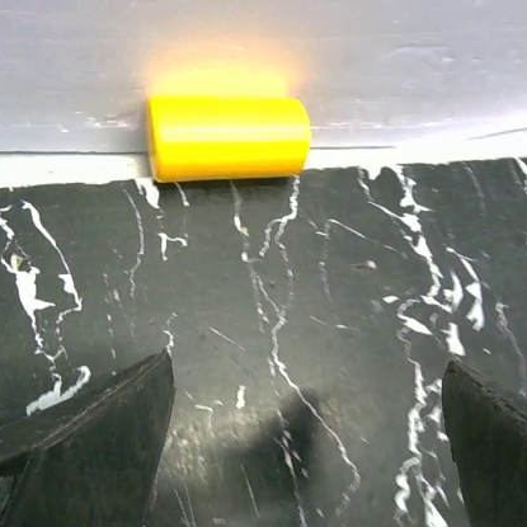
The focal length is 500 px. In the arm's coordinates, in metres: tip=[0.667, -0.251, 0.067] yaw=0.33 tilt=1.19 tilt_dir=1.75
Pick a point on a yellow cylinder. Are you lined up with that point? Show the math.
Yellow cylinder: pixel (229, 137)
Going straight down, the gripper lands at: (264, 389)
Offset right in the image ≈ -0.024 m
Offset up in the image ≈ 0.087 m
Image right, in the arm's axes = (cos(yaw), sin(yaw)) = (cos(0.33), sin(0.33)) = (0.946, 0.324)
Image up, in the arm's axes = (-sin(yaw), cos(yaw)) = (-0.324, 0.946)
Move = offset right × image right + offset up × image up = -0.024 × (0.946, 0.324) + 0.087 × (-0.324, 0.946) = (-0.051, 0.075) m
Target = tip + move = (0.667, -0.251) + (-0.051, 0.075) = (0.616, -0.176) m
Distance to move = √((-0.051)² + 0.075²) = 0.091 m
Lined up (within 0.02 m)? 0.091 ≥ 0.02, so no
